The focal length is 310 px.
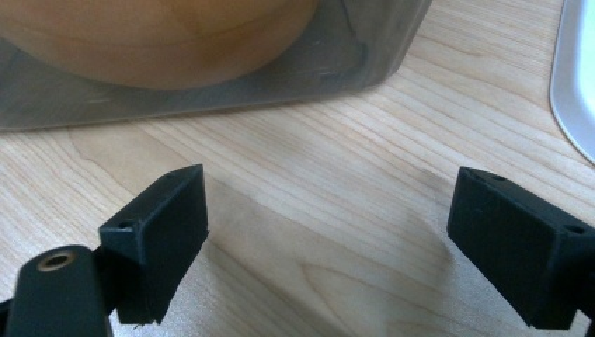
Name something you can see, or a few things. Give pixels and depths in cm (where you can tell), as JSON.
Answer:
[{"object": "container wall", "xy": [351, 66]}, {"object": "ball", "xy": [174, 35], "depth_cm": 8.7}]

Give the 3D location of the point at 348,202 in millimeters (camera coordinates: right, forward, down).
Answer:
(19, 110, 13)

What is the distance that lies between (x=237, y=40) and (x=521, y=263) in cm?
9.4

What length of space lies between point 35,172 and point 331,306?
12.4 centimetres

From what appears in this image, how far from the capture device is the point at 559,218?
0.200 ft

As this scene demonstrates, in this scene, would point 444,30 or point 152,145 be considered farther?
point 444,30

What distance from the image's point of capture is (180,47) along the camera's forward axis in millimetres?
91

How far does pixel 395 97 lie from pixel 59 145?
0.468ft

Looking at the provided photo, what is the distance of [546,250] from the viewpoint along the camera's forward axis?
0.195ft

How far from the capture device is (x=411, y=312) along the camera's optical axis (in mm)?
93

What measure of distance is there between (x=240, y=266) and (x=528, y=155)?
0.383 feet

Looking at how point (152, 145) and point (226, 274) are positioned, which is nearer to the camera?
point (226, 274)

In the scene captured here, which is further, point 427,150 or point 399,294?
point 427,150

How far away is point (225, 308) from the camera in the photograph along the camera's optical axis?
0.311 feet

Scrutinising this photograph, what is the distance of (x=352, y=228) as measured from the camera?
10.6 centimetres

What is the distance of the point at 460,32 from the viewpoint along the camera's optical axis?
152 mm

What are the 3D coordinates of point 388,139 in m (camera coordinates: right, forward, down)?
(0.037, 0.123, -0.011)

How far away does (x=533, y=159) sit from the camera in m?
0.117
